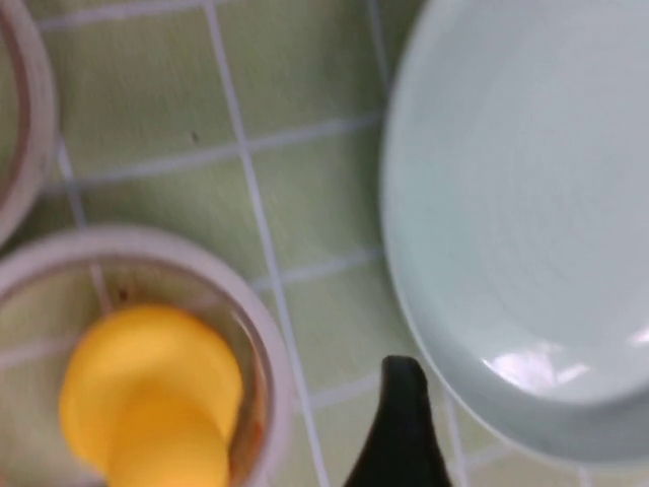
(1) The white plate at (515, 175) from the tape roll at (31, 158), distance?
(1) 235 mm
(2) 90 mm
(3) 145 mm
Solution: 3
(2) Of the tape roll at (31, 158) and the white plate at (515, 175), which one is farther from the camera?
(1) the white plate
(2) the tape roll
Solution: 1
